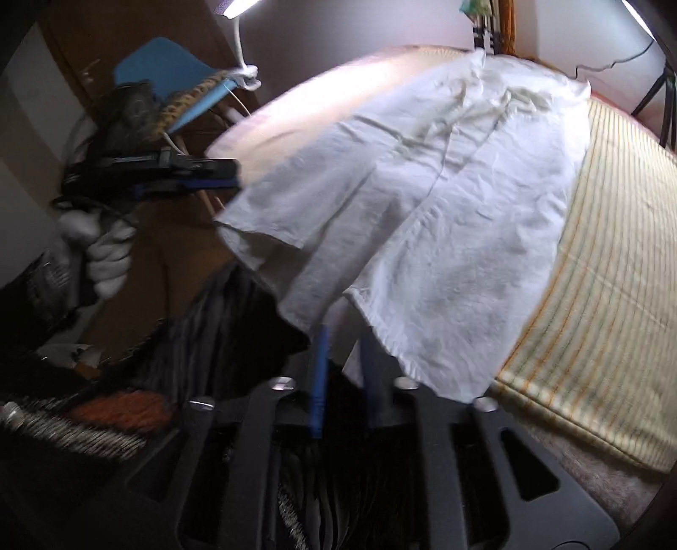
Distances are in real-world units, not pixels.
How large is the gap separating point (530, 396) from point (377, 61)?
652 millimetres

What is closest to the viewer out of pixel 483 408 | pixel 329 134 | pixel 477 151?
pixel 483 408

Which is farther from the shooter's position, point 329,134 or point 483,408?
point 329,134

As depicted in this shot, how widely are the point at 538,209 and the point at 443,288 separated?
0.332 ft

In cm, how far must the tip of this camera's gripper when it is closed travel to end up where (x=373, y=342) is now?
2.9

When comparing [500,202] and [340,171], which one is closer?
[500,202]

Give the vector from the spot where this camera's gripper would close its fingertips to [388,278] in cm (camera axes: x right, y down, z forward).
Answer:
(2.8, -3.1, 2.2)

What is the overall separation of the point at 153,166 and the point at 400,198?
16.5 cm

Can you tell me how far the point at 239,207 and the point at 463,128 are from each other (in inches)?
9.17

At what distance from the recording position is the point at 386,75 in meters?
0.372

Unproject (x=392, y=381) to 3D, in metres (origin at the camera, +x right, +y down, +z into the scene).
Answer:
(0.018, 0.037, 0.079)

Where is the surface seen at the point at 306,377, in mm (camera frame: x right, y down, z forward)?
(-11, 36, 80)

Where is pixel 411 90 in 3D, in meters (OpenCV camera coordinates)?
(0.096, -0.236, 0.272)

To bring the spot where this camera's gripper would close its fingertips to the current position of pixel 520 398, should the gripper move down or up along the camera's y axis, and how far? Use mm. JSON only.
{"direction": "down", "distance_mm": 37}

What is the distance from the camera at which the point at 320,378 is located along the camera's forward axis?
8.0 cm

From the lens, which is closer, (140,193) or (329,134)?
(140,193)

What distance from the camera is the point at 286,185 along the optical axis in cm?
22.2

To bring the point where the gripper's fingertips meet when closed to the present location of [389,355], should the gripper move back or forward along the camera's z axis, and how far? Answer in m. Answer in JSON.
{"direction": "back", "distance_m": 0.034}

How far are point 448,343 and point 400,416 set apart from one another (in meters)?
0.076

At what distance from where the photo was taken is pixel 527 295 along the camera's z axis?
0.418 ft

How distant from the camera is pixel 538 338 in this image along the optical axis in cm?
12.0

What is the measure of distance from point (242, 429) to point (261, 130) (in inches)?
17.32

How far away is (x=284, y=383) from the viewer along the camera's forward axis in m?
0.076

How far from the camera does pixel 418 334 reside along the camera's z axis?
13.6cm

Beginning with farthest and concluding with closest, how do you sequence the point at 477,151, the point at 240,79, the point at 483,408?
the point at 240,79 → the point at 477,151 → the point at 483,408

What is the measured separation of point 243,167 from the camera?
1.043 ft

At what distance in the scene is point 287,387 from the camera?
0.243 ft
